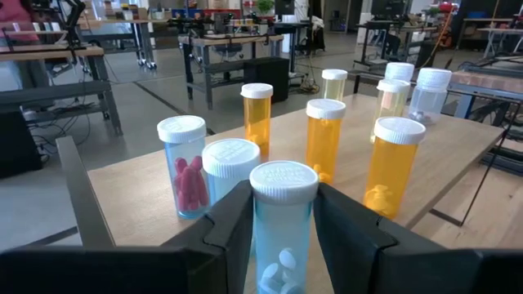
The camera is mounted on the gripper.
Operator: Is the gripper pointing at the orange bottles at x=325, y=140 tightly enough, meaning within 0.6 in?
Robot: No
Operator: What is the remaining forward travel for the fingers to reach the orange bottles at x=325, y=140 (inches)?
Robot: 3.3 in forward.
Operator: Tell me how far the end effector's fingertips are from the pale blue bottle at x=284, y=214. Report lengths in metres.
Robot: I'd put it at 0.015 m.
